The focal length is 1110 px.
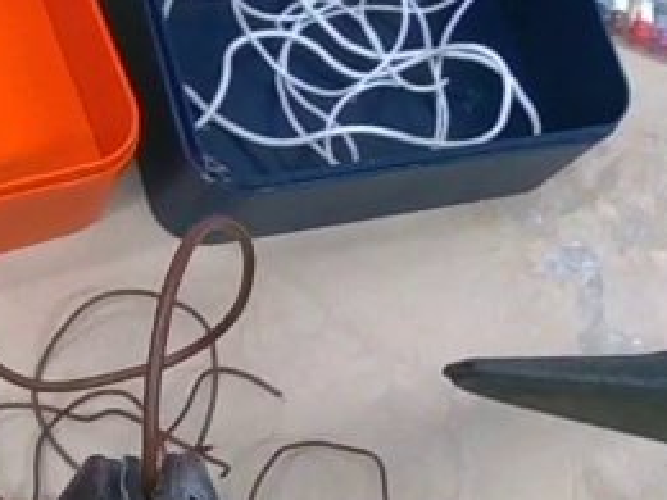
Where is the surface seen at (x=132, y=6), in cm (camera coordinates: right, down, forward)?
(-7.3, -8.8, 39.6)

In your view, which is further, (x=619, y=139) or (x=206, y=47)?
(x=619, y=139)

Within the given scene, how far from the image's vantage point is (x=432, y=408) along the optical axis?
0.432 metres

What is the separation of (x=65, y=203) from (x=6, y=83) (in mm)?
72

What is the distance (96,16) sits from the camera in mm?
367

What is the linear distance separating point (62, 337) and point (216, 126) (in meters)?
0.106

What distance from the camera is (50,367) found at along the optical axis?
1.246ft

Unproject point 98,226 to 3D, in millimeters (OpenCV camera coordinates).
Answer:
(-88, -8, 405)

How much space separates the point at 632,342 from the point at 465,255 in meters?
0.082

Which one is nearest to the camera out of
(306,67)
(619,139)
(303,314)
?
(303,314)

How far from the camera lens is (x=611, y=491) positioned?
1.478 feet

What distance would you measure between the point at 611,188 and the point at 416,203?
0.106 metres

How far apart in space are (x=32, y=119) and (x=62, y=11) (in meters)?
0.041

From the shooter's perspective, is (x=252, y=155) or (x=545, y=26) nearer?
(x=252, y=155)

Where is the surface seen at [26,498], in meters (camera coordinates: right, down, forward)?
(-0.104, 0.084, 0.361)

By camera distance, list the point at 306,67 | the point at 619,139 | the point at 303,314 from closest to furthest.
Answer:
the point at 303,314, the point at 306,67, the point at 619,139

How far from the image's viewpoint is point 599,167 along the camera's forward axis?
1.653ft

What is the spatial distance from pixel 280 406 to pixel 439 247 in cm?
9.9

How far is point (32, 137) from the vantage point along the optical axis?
404mm

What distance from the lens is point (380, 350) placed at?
1.417 ft

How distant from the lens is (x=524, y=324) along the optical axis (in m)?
0.461

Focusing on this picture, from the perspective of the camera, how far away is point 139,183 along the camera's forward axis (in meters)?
0.417
